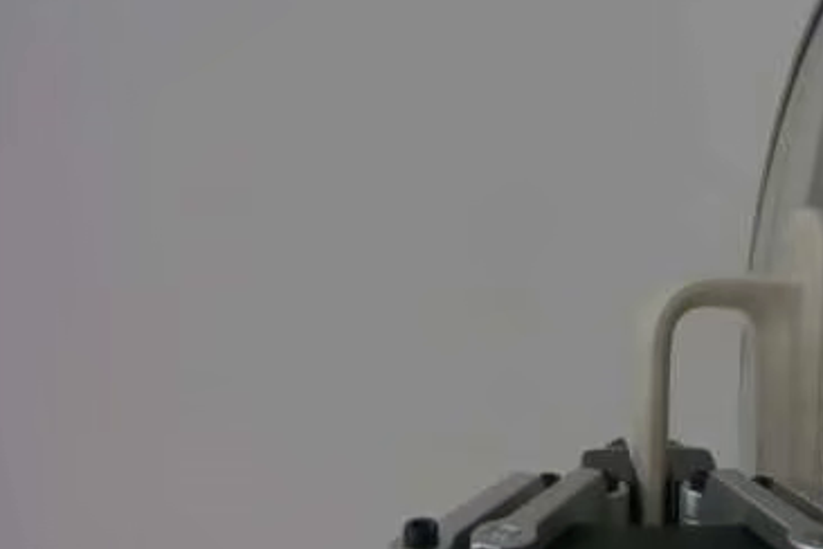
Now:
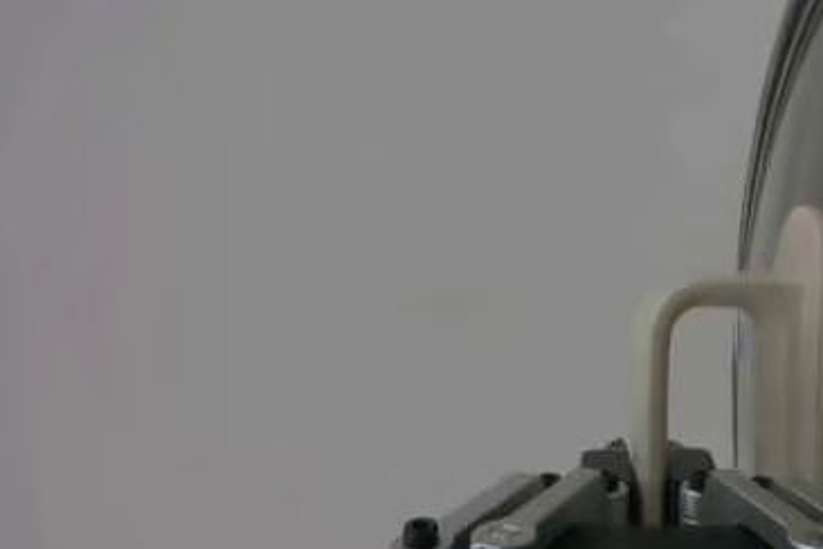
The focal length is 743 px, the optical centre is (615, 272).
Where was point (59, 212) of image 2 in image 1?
[129, 175]
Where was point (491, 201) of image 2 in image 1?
[548, 173]
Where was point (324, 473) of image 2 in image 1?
[378, 437]
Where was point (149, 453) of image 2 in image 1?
[208, 413]
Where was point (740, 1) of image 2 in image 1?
out of view
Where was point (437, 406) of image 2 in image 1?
[490, 374]
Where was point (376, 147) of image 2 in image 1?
[437, 117]
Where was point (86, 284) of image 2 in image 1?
[153, 246]
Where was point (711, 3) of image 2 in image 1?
out of view
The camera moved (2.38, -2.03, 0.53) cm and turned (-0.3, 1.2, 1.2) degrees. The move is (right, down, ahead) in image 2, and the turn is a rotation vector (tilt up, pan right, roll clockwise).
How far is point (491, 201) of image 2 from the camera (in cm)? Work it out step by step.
In image 1: (548, 173)
Lens distortion: small
With the camera's turn undone = (548, 173) rotated by (0.3, -1.2, -1.2) degrees = (530, 170)
Parallax in x = 530 − 491 = 39 px
Pixels from centre = 530 − 615 = -85 px
Depth = (focal length × move right − pixels from centre × move ahead) / parallax = (743 × 2.38 − (-85) × 0.53) / 39 = (1768.34 − (-45.05)) / 39 = 1813.39 / 39 = 46.5 cm
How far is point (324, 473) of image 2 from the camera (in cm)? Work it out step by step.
In image 1: (378, 437)
Lens distortion: small
With the camera's turn undone = (378, 437) rotated by (0.3, -1.2, -1.2) degrees = (365, 439)
Parallax in x = 365 − 324 = 41 px
Pixels from centre = 365 − 615 = -250 px
Depth = (focal length × move right − pixels from centre × move ahead) / parallax = (743 × 2.38 − (-250) × 0.53) / 41 = (1768.34 − (-132.5)) / 41 = 1900.84 / 41 = 46.4 cm
